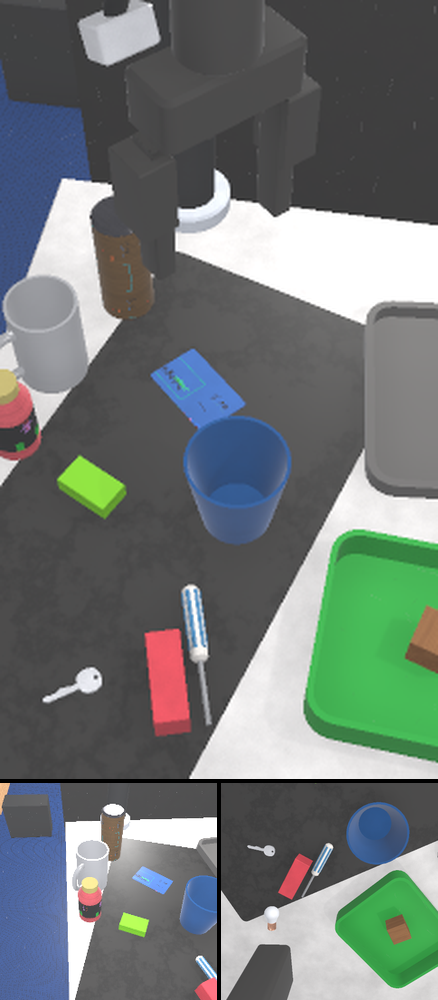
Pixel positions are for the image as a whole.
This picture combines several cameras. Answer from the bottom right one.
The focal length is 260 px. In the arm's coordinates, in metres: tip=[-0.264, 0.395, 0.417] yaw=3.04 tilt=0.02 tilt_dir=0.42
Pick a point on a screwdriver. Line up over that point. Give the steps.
Screwdriver: at (320, 863)
Spot straight below the gripper: (366, 821)
Error right in the image ≈ -0.082 m
Error up in the image ≈ -0.076 m
Image right, in the arm's axes = (cos(yaw), sin(yaw)) = (cos(3.04), sin(3.04)) = (-0.995, 0.101)
Image up, in the arm's axes = (-sin(yaw), cos(yaw)) = (-0.101, -0.995)
Move = error right × image right + error up × image up = -0.082 × (-0.995, 0.101) + (-0.076) × (-0.101, -0.995) = (0.089, 0.067) m
Goal = tip + move = (-0.264, 0.395) + (0.089, 0.067) = (-0.175, 0.462) m
Length of the move = √(0.089² + 0.067²) = 0.111 m
Already lined up (within 0.02 m)? 0.111 ≥ 0.02, so no
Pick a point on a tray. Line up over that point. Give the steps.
Tray: at (377, 940)
Spot straight below the gripper: (366, 821)
Error right in the image ≈ 0.030 m
Error up in the image ≈ -0.246 m
Image right, in the arm's axes = (cos(yaw), sin(yaw)) = (cos(3.04), sin(3.04)) = (-0.995, 0.101)
Image up, in the arm's axes = (-sin(yaw), cos(yaw)) = (-0.101, -0.995)
Move = error right × image right + error up × image up = 0.030 × (-0.995, 0.101) + (-0.246) × (-0.101, -0.995) = (-0.005, 0.248) m
Goal = tip + move = (-0.264, 0.395) + (-0.005, 0.248) = (-0.269, 0.643) m
Length of the move = √((-0.005)² + 0.248²) = 0.248 m
Already lined up (within 0.02 m)? 0.248 ≥ 0.02, so no
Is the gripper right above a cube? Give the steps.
Cube: at (398, 929)
Spot straight below the gripper: (366, 821)
Error right in the image ≈ 0.065 m
Error up in the image ≈ -0.196 m
Image right, in the arm's axes = (cos(yaw), sin(yaw)) = (cos(3.04), sin(3.04)) = (-0.995, 0.101)
Image up, in the arm's axes = (-sin(yaw), cos(yaw)) = (-0.101, -0.995)
Move = error right × image right + error up × image up = 0.065 × (-0.995, 0.101) + (-0.196) × (-0.101, -0.995) = (-0.045, 0.202) m
Goal = tip + move = (-0.264, 0.395) + (-0.045, 0.202) = (-0.309, 0.597) m
Length of the move = √((-0.045)² + 0.202²) = 0.207 m
Lined up (within 0.02 m)? 0.207 ≥ 0.02, so no
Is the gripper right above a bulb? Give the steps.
Bulb: at (271, 917)
Spot straight below the gripper: (366, 821)
Error right in the image ≈ -0.177 m
Error up in the image ≈ -0.183 m
Image right, in the arm's axes = (cos(yaw), sin(yaw)) = (cos(3.04), sin(3.04)) = (-0.995, 0.101)
Image up, in the arm's axes = (-sin(yaw), cos(yaw)) = (-0.101, -0.995)
Move = error right × image right + error up × image up = -0.177 × (-0.995, 0.101) + (-0.183) × (-0.101, -0.995) = (0.195, 0.164) m
Goal = tip + move = (-0.264, 0.395) + (0.195, 0.164) = (-0.069, 0.559) m
Length of the move = √(0.195² + 0.164²) = 0.255 m
Lined up (within 0.02 m)? 0.255 ≥ 0.02, so no
